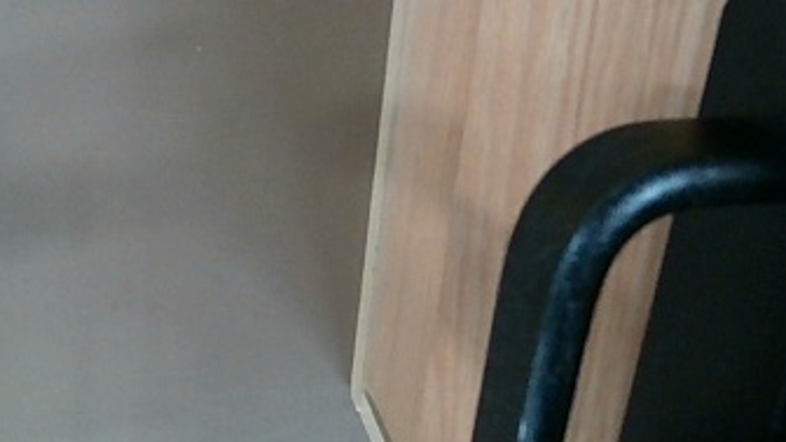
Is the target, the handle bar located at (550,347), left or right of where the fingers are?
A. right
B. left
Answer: A. right
